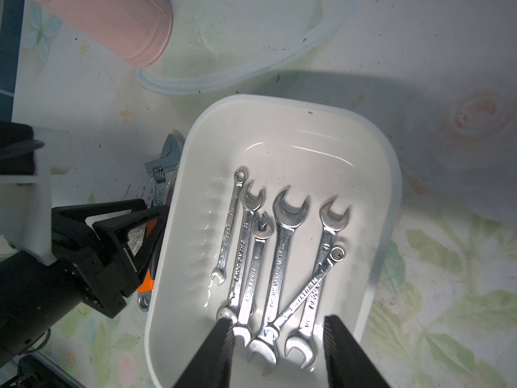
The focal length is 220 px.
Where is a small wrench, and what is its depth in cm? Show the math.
Position in the image: (261, 235)
Endpoints: (241, 337), (265, 213)
Size in pixels = sqrt((265 - 241)^2 + (337 - 213)^2) = 126 px
Actual size ≈ 12.5 cm
Distance = focal length * actual size / size in pixels = 220 * 12.5 / 126 = 21.8 cm
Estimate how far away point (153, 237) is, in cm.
21.2
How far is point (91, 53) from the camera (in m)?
0.336
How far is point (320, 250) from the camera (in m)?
0.208
